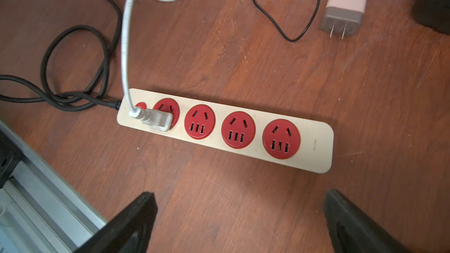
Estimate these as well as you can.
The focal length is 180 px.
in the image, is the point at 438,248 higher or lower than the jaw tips In the image, the point at 438,248 appears lower than the jaw tips.
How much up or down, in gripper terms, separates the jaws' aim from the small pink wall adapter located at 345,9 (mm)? I'd say 86 mm up.
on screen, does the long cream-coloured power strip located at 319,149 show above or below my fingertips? The long cream-coloured power strip located at 319,149 appears above the fingertips in the picture.
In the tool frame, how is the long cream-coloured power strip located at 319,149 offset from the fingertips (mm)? You'd move 72 mm right, 24 mm down and 68 mm forward.
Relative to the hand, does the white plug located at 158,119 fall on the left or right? Should be left.
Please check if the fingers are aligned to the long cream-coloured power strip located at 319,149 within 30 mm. No
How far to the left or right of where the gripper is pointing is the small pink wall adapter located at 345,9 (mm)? 116 mm right, roughly.
